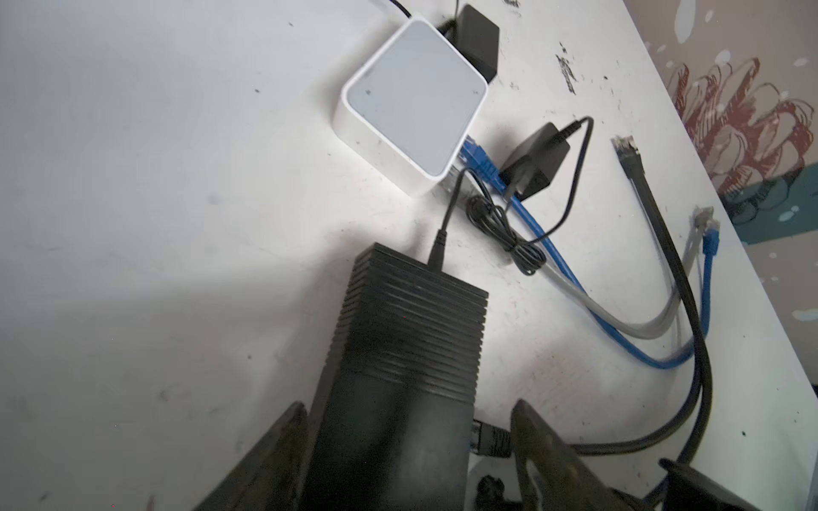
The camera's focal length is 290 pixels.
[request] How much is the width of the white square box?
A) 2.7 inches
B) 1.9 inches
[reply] A
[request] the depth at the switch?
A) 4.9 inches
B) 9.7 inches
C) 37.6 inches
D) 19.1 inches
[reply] A
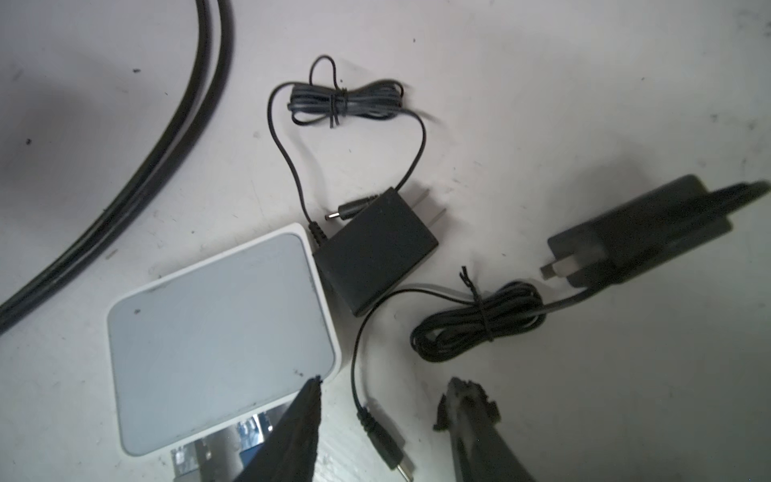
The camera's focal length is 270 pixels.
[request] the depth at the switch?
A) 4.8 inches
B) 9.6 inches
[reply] A
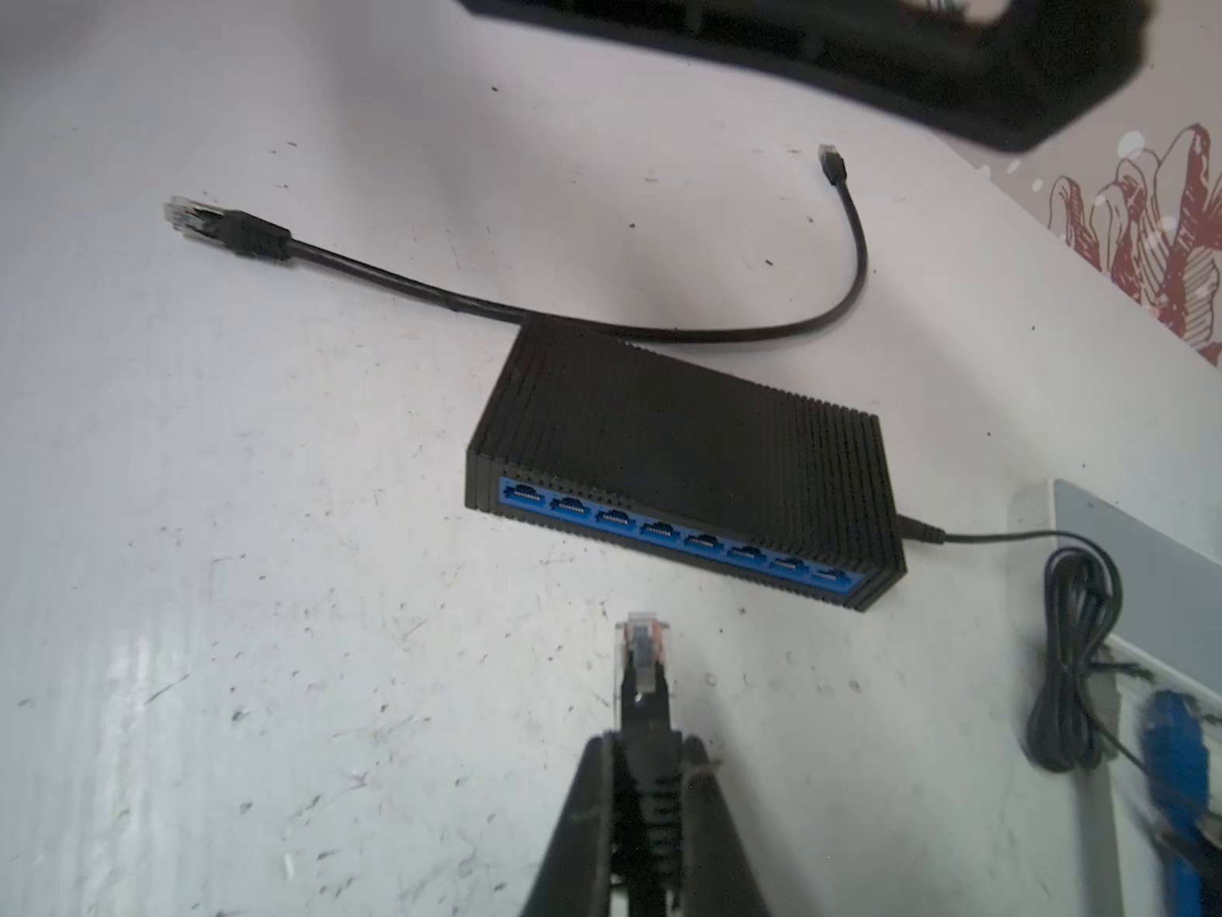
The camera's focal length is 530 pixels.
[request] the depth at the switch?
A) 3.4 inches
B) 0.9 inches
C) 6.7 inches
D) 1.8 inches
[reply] C
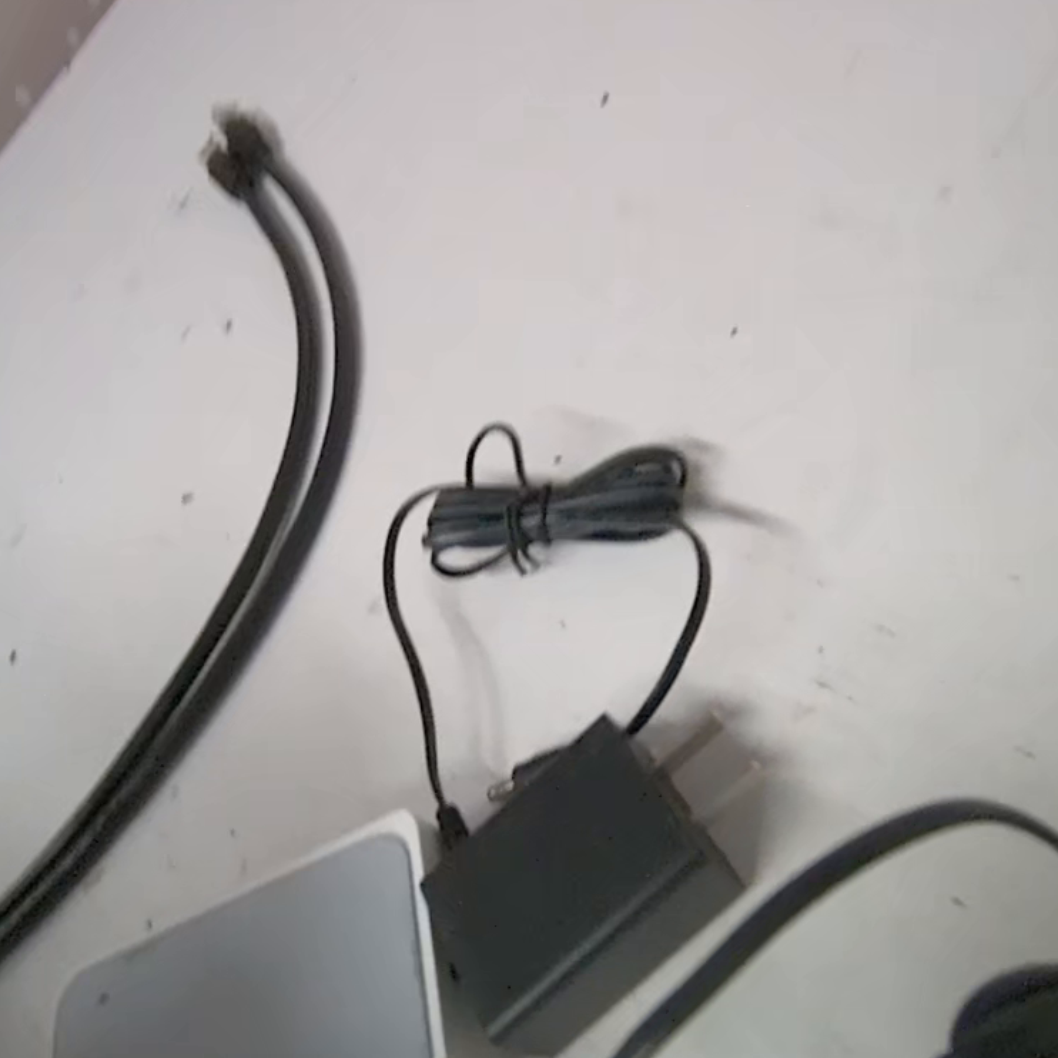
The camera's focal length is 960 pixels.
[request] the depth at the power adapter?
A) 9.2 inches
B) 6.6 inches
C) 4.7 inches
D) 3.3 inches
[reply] B
